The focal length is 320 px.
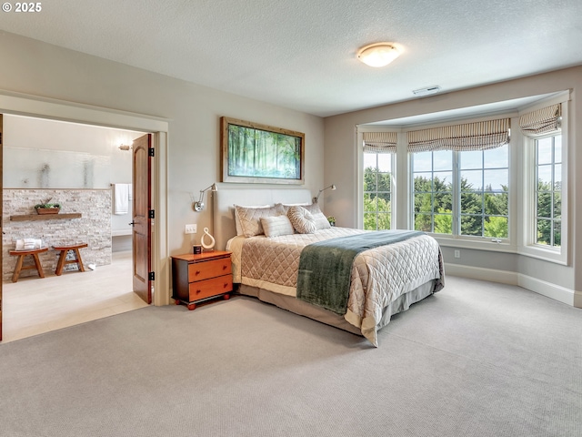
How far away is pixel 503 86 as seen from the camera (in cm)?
394

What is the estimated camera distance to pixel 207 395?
1.95 m

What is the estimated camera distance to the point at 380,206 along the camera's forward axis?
5516 millimetres

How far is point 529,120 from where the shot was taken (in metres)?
4.09

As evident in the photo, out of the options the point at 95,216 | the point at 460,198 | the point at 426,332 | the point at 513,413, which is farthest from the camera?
the point at 95,216

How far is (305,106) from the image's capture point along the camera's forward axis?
505 centimetres

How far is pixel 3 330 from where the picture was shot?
9.75 feet

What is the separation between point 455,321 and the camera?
3092mm

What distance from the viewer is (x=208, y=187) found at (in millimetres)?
4109

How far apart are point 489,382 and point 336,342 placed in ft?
3.61

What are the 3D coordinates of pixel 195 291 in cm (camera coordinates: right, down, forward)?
(-105, 81, 351)

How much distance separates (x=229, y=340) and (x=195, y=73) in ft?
9.45

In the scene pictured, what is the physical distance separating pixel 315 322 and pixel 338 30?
265cm

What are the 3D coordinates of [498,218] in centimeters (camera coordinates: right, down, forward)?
(299, 1, 457)

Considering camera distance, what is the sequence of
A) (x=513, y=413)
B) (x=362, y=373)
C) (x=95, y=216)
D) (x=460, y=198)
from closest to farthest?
(x=513, y=413), (x=362, y=373), (x=460, y=198), (x=95, y=216)

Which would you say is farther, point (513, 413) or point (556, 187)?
point (556, 187)

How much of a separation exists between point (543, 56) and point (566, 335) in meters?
2.68

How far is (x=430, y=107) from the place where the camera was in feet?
15.0

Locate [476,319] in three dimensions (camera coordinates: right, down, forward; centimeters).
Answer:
(184, 100, 315)

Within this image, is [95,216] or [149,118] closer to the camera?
[149,118]

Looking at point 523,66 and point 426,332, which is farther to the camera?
point 523,66

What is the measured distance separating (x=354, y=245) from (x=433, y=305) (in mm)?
1324

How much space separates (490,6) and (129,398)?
362cm
